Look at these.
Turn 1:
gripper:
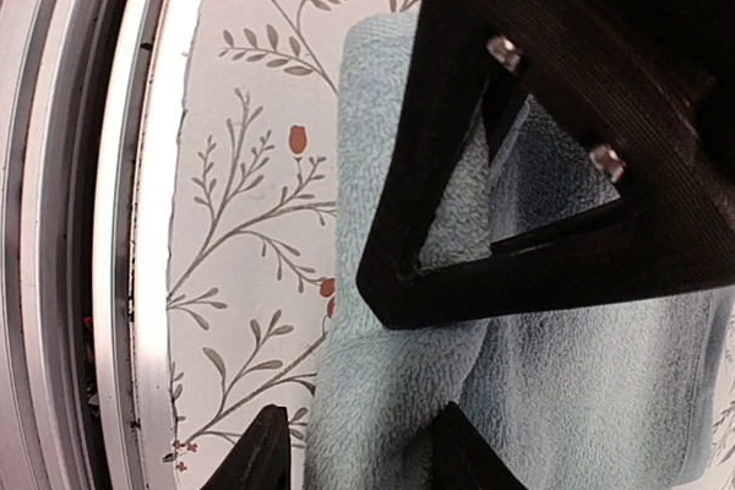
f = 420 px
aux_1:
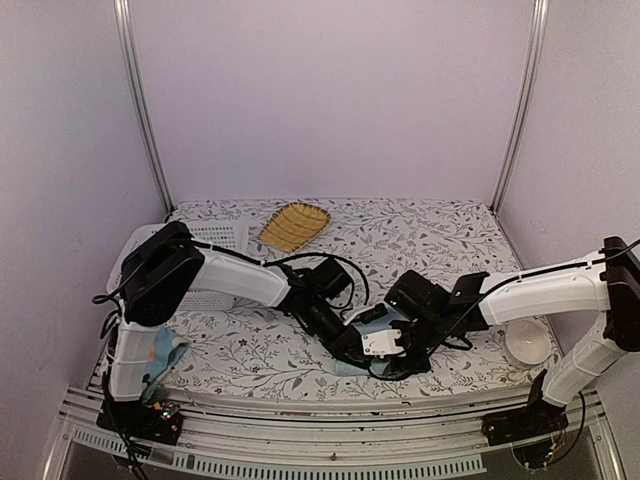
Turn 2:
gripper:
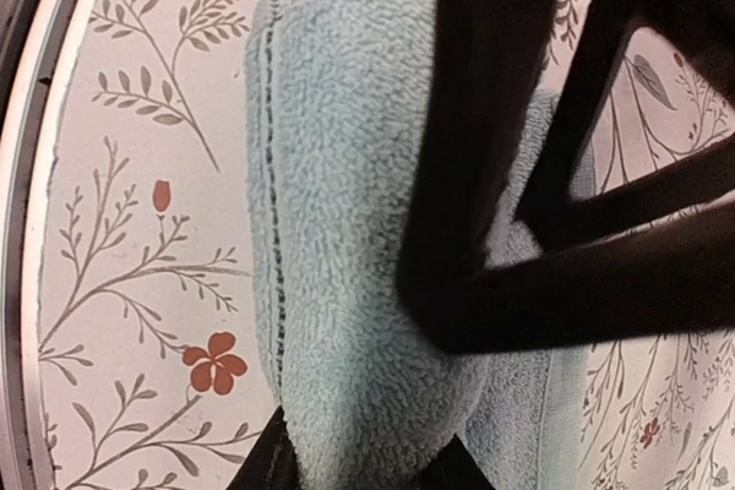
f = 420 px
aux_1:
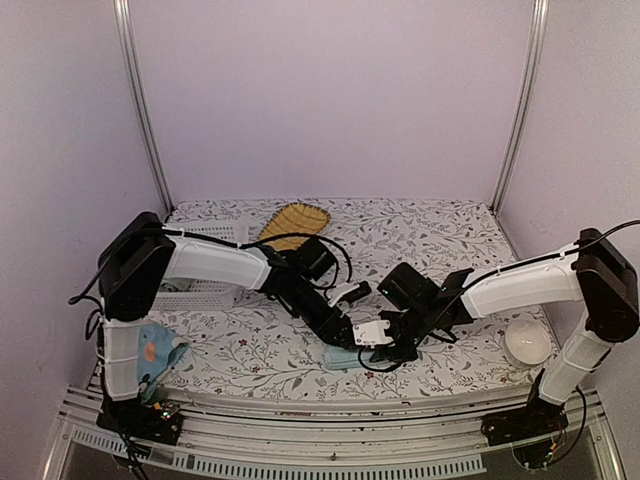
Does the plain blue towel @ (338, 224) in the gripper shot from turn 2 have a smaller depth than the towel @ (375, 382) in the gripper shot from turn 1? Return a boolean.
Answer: True
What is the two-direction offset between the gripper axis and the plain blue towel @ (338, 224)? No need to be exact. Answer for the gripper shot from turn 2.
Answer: 3 mm left; 59 mm up
